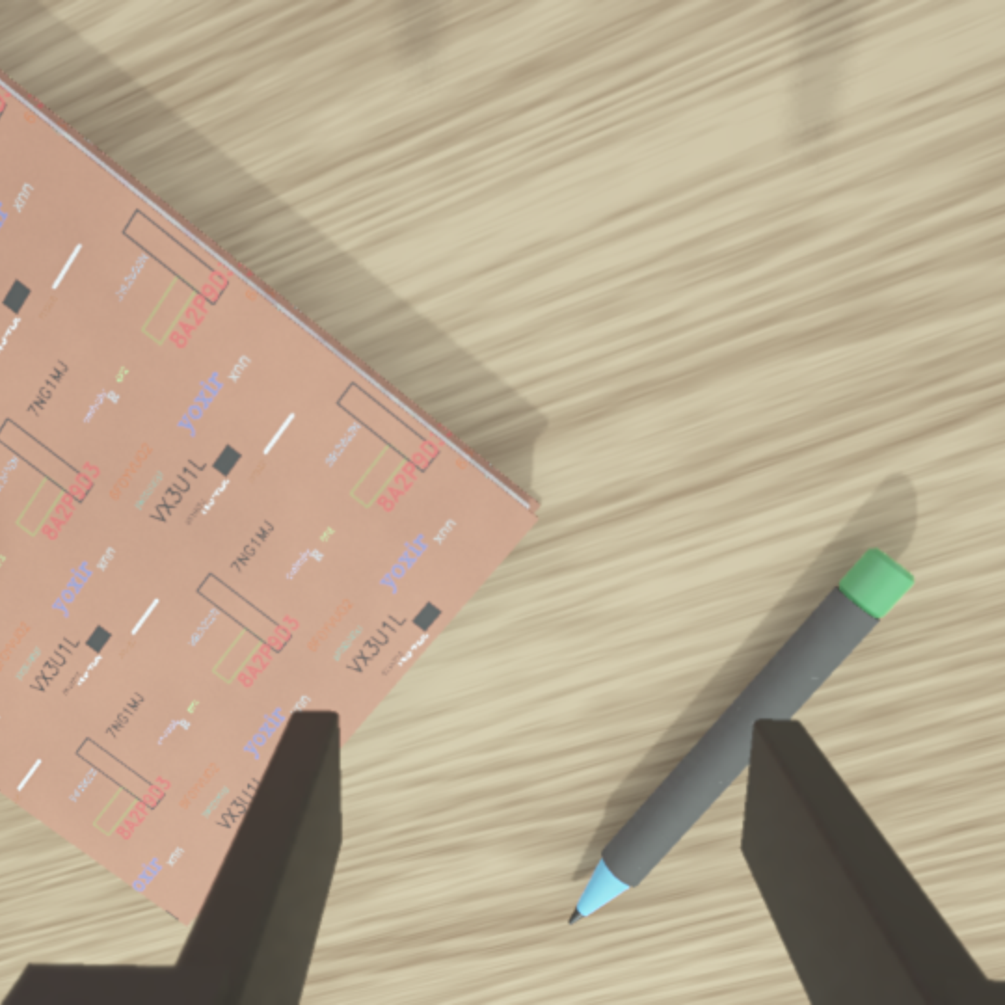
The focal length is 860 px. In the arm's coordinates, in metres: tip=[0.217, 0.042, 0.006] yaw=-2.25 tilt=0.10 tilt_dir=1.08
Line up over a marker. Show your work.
Marker: at (732, 726)
Spot straight below the gripper: (554, 615)
Offset right in the image ~ 0.039 m
Offset up in the image ~ -0.018 m
Image right, in the arm's axes = (cos(yaw), sin(yaw)) = (cos(-2.25), sin(-2.25)) = (-0.628, -0.778)
Image up, in the arm's axes = (-sin(yaw), cos(yaw)) = (0.778, -0.628)
Move = offset right * image right + offset up * image up = 0.039 * (-0.628, -0.778) + (-0.018) * (0.778, -0.628) = (-0.038, -0.019) m
New position = tip + move = (0.217, 0.042) + (-0.038, -0.019) = (0.179, 0.023) m
Length of the move = sqrt((-0.038)**2 + (-0.019)**2) = 0.042 m
Lined up before moving (within 0.02 m)? 0.042 >= 0.02, so no
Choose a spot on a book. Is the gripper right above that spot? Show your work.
Book: at (101, 468)
Spot straight below the gripper: (554, 615)
Offset right in the image ~ -0.097 m
Offset up in the image ~ 0.032 m
Image right, in the arm's axes = (cos(yaw), sin(yaw)) = (cos(-2.25), sin(-2.25)) = (-0.628, -0.778)
Image up, in the arm's axes = (-sin(yaw), cos(yaw)) = (0.778, -0.628)
Move = offset right * image right + offset up * image up = -0.097 * (-0.628, -0.778) + 0.032 * (0.778, -0.628) = (0.086, 0.055) m
New position = tip + move = (0.217, 0.042) + (0.086, 0.055) = (0.303, 0.097) m
Length of the move = sqrt(0.086**2 + 0.055**2) = 0.102 m
Lined up (within 0.02 m)? 0.102 >= 0.02, so no
